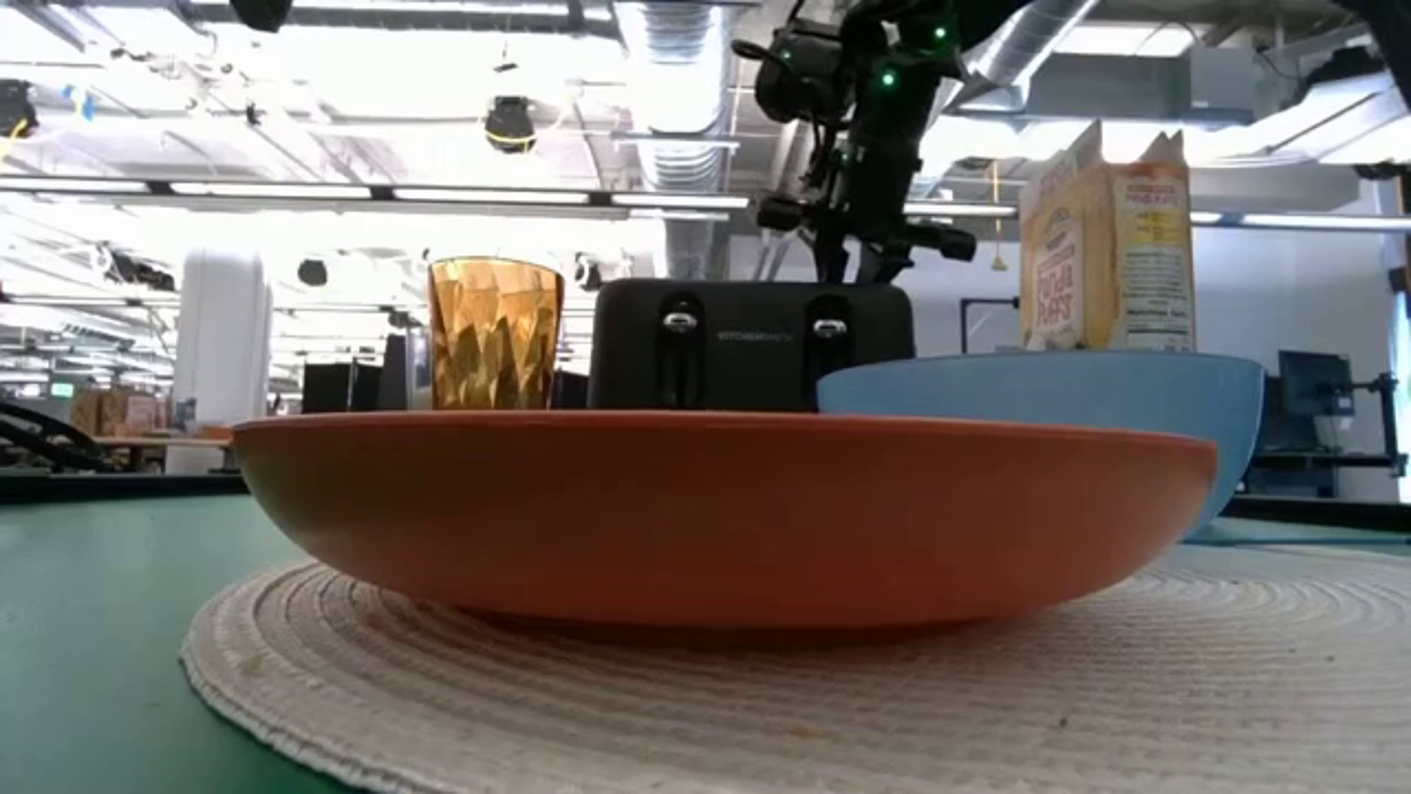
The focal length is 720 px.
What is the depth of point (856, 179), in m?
0.547
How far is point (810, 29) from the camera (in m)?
0.567
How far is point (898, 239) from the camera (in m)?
0.587
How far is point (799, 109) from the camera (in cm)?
56.6
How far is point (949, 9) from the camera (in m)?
0.501
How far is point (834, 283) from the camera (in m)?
0.580
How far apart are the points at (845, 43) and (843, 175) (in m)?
0.095
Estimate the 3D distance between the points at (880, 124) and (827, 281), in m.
0.122
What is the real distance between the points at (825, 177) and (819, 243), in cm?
7.3
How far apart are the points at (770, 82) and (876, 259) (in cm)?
16.2
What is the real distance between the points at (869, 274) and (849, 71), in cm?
15.5
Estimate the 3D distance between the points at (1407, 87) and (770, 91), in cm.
39.5
